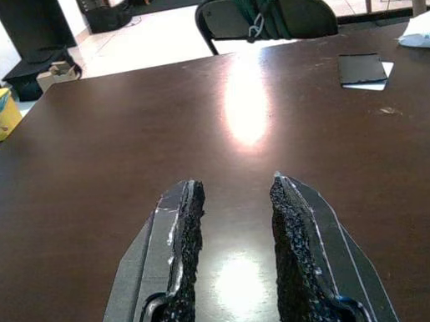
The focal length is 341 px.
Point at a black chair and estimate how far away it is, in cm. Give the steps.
Position in the image: (267, 12)
Opposite edges: (196, 25), (327, 5)
Apparent size = sqrt((327 - 196)^2 + (25 - 5)^2) = 133 px
Actual size: about 35.3 cm
Distance from the camera = focal length * actual size / apparent size = 341 * 35.3 / 133 = 90.5 cm
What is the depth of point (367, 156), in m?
0.345
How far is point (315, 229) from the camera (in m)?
0.079
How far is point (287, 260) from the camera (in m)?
0.083
